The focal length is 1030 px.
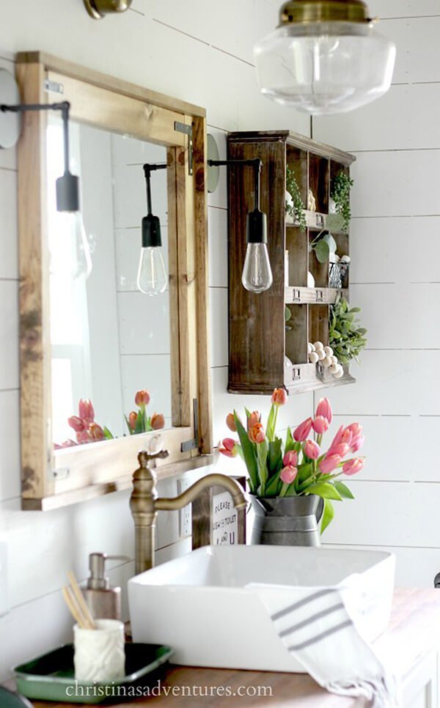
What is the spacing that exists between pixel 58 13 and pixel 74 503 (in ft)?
2.83

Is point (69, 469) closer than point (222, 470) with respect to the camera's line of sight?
Yes

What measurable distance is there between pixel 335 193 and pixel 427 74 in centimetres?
51

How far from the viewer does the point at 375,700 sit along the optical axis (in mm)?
1610

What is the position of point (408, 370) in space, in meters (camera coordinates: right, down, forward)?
(0.58, 0.05, 3.19)

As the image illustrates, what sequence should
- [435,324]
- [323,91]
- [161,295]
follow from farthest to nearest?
[435,324]
[161,295]
[323,91]

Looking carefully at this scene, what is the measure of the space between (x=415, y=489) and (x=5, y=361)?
1.81 meters

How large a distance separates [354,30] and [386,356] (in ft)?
6.04

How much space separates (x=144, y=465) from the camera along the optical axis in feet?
6.39

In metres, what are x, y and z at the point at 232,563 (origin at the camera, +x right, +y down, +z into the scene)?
(0.03, 0.43, 2.12)

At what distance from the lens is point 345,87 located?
4.95 ft

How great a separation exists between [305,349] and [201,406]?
0.55 metres

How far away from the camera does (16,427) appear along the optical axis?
5.64 ft

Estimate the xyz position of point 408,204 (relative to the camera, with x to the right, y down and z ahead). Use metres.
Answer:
(0.58, -0.46, 3.18)

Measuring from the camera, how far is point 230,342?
102 inches

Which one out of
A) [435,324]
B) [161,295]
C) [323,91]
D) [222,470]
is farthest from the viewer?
[435,324]

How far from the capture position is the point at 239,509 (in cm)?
200

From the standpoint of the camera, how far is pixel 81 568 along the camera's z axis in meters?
1.92

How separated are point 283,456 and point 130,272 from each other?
0.59 metres

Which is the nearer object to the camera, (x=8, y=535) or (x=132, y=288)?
(x=8, y=535)

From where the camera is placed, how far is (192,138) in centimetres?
225

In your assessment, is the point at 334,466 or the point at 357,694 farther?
the point at 334,466

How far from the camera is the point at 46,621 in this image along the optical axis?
1807 millimetres
